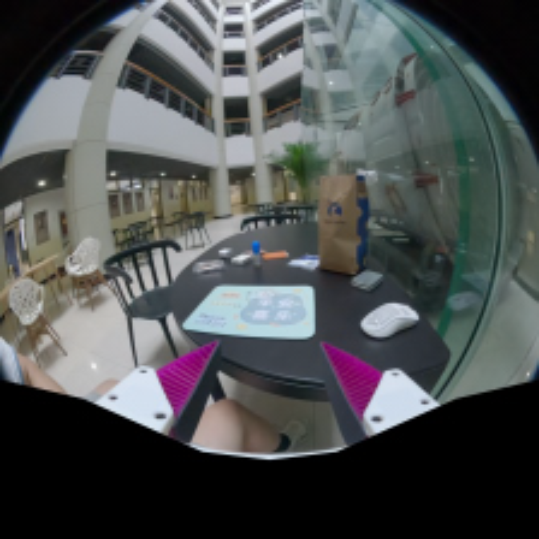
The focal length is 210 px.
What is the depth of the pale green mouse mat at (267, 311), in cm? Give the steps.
Real size: about 26.8 cm
Endpoints: (193, 311), (314, 311)
Apparent size = 314 - 193 = 121 px
Depth = focal length * real size / apparent size = 210 * 26.8 / 121 = 46.5 cm
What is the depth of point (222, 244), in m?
1.124
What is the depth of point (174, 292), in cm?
56.8
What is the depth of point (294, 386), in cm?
25.5
